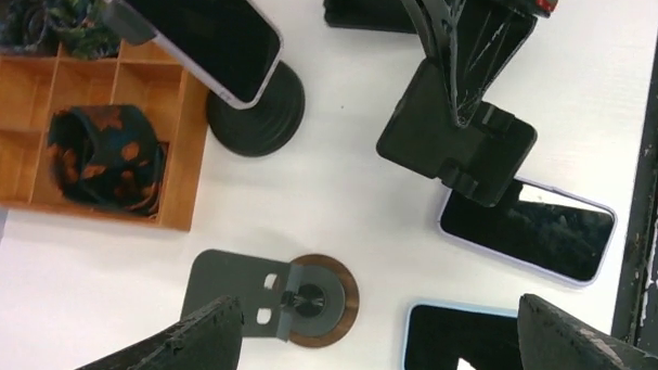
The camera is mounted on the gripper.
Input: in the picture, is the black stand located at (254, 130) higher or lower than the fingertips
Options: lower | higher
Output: higher
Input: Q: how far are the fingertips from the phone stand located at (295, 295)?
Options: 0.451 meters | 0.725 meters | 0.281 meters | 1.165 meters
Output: 0.281 meters
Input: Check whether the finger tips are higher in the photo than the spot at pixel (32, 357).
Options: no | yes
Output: yes
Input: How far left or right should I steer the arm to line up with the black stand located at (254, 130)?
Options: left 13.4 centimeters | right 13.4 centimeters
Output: left 13.4 centimeters
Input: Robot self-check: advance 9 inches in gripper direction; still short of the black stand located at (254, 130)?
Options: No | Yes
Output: Yes
